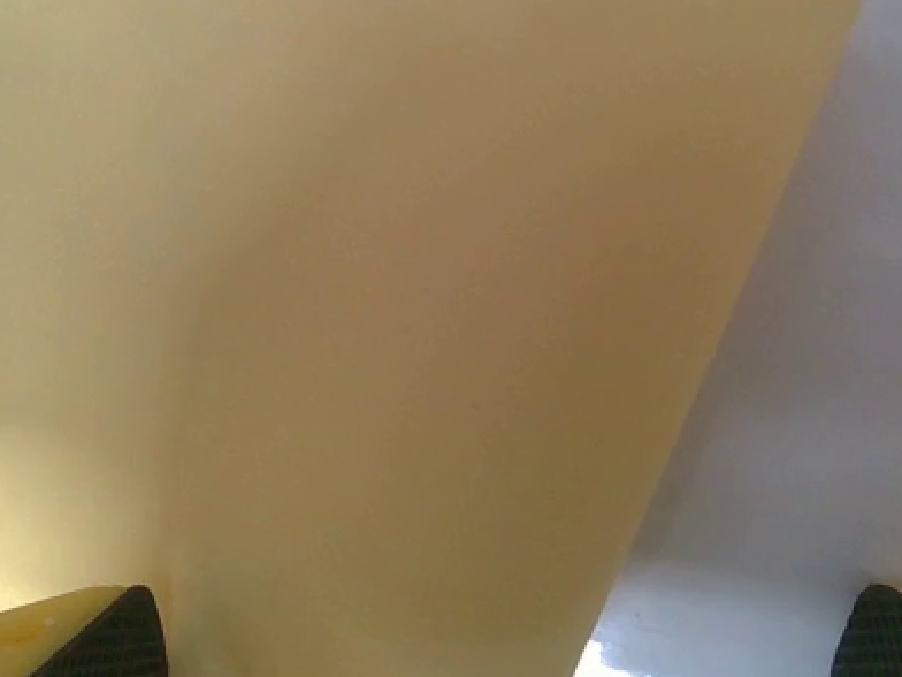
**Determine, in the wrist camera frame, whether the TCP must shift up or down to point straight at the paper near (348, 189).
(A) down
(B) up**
(B)

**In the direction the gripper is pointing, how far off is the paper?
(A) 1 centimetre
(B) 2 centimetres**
(B)

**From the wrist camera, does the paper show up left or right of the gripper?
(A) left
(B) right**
(A)

